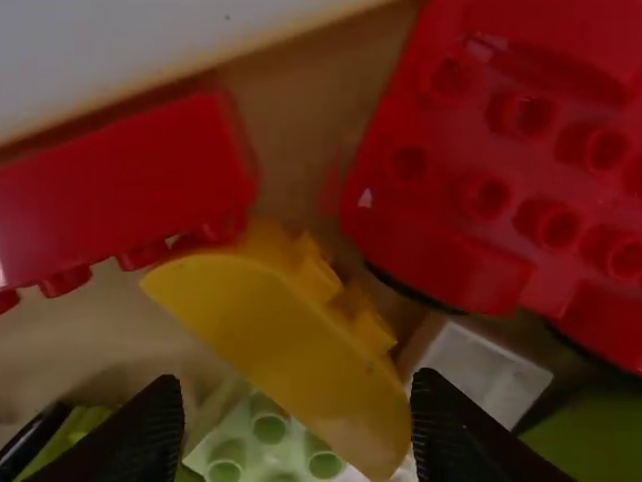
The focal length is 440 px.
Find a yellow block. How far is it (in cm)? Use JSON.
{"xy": [287, 345], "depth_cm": 7.9}
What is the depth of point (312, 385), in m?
0.082
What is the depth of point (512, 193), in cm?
7.9
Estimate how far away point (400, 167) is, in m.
0.084
